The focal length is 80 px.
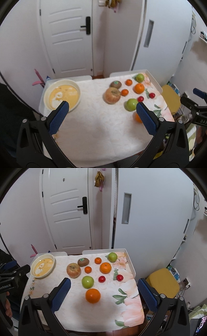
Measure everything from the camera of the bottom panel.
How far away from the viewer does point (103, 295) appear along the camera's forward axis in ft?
1.009

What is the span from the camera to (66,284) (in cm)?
9.4

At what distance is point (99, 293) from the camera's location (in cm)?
28.1

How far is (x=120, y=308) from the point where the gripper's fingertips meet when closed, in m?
0.227

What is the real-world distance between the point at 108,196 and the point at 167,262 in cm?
108.4

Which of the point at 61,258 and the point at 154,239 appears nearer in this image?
the point at 61,258

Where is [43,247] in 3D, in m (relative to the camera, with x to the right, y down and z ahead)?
(-1.014, -0.150, 1.056)

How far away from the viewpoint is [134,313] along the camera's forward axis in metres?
0.238

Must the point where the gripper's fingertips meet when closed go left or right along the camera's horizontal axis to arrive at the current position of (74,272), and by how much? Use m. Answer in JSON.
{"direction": "left", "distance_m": 0.132}

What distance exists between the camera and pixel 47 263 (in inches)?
16.87

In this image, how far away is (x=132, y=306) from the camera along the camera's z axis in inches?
10.40

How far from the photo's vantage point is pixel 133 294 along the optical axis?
1.000 feet

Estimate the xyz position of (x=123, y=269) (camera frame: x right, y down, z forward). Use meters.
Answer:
(0.102, 0.071, 0.408)

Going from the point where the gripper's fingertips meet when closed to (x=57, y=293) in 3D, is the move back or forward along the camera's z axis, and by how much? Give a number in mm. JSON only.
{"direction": "back", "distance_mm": 60}

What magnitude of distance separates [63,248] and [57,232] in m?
0.371

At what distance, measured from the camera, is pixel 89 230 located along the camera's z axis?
49.90 inches

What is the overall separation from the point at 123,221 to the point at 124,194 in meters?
0.172

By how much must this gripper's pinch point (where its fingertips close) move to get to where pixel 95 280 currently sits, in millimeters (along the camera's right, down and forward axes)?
(-42, 80, 233)

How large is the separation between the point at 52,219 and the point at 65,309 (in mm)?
1348

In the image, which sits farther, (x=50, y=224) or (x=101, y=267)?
(x=50, y=224)

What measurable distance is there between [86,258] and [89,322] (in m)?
0.318

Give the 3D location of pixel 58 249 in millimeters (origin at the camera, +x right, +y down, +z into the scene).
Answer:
(-944, -146, 1454)

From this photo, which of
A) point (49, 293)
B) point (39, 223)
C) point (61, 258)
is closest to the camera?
point (49, 293)

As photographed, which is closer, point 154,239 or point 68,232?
point 154,239

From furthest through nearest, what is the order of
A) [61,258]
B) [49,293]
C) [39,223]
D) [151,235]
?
[39,223]
[151,235]
[61,258]
[49,293]

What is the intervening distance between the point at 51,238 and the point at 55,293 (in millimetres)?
1552

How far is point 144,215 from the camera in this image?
413 millimetres
